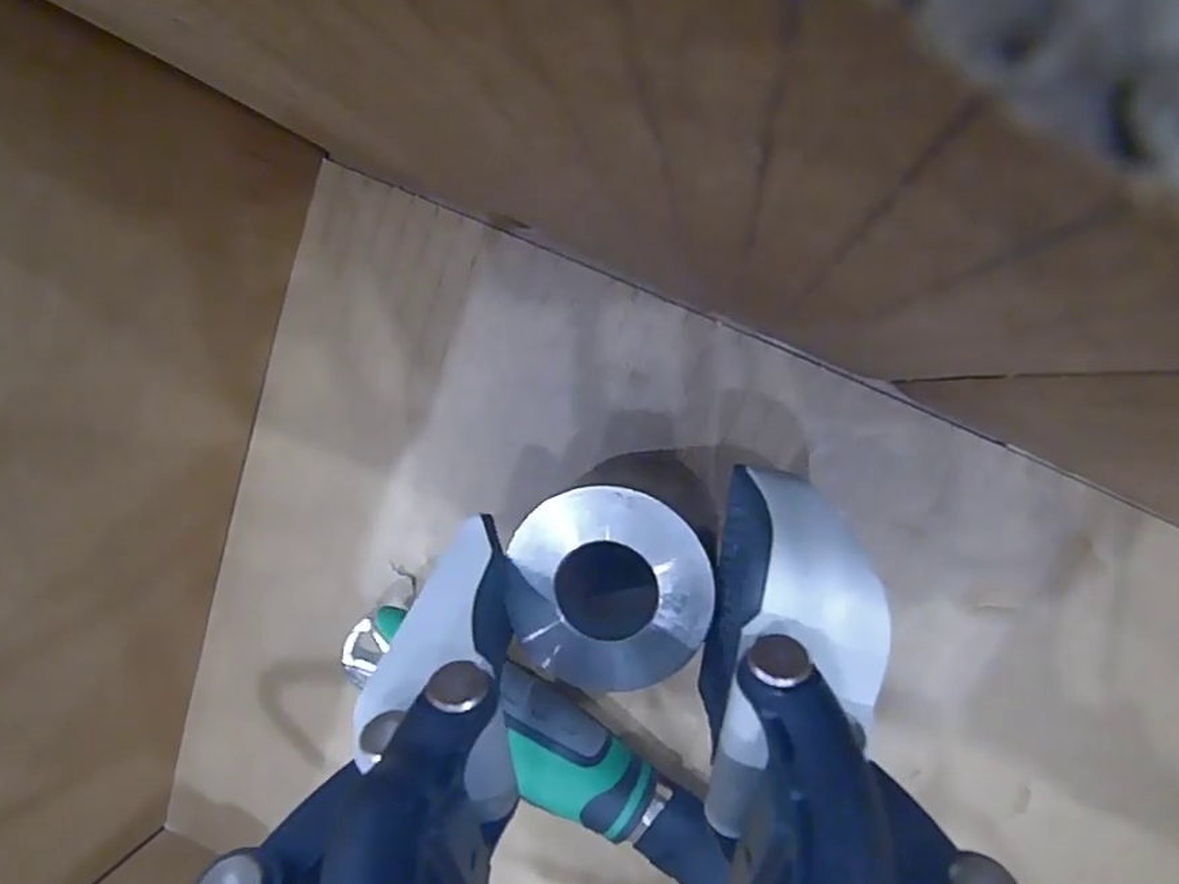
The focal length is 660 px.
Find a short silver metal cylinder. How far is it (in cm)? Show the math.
Position in the image: (674, 585)
Opposite edges: (611, 484), (611, 694)
Span in pixels = 694 − 484 = 210 px
Physical span ≈ 3.6 cm
Depth = focal length × physical span / span in pixels = 660 × 3.6 / 210 = 11.3 cm
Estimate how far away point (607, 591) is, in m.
0.119
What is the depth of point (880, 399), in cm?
15.1
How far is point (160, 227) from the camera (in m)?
0.128
